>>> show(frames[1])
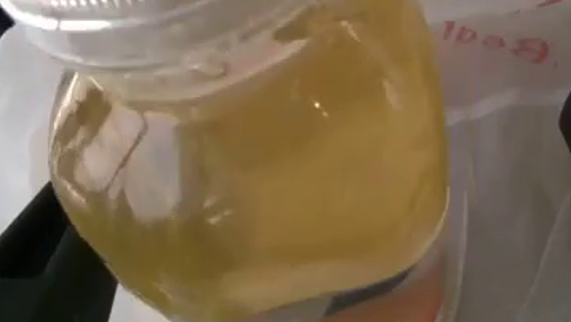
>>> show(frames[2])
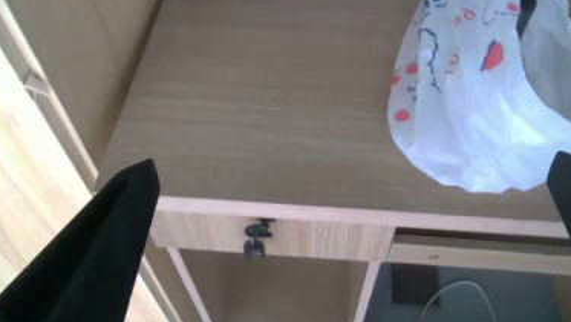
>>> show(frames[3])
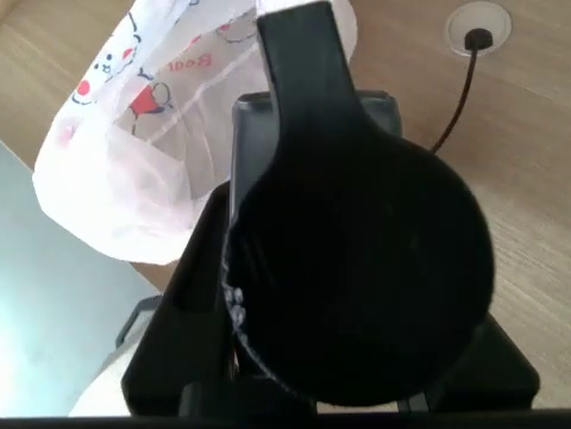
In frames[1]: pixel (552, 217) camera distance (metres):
0.18
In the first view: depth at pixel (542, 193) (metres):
0.18
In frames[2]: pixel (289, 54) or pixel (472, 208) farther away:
pixel (289, 54)
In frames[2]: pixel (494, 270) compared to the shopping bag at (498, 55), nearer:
shopping bag at (498, 55)
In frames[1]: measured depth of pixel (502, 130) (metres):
0.20
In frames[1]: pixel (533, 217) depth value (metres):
0.18
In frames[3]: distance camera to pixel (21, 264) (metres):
1.27
